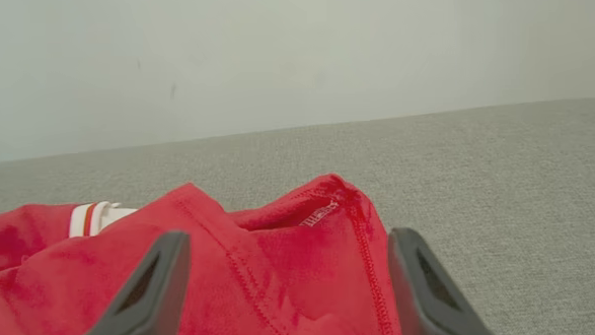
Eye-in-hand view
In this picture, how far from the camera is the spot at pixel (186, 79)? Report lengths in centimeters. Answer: Seen from the camera, the spot at pixel (186, 79) lies at a depth of 62.8 centimeters.
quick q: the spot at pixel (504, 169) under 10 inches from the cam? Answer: No.
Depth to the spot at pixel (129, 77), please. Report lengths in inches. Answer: The distance from the camera to the spot at pixel (129, 77) is 24.7 inches.
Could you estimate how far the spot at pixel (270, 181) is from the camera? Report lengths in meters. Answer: The spot at pixel (270, 181) sits 0.358 meters from the camera.
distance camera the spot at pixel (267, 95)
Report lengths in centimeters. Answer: Relative to the camera, the spot at pixel (267, 95) sits at a depth of 63.8 centimeters.
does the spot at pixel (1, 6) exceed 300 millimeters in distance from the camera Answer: Yes.
